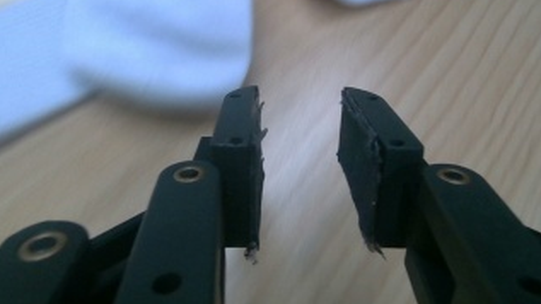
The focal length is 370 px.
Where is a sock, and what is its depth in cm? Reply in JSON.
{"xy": [157, 38], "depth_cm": 15.8}
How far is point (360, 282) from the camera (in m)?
0.127
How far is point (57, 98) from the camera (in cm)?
15.3
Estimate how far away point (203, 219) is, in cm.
6.4
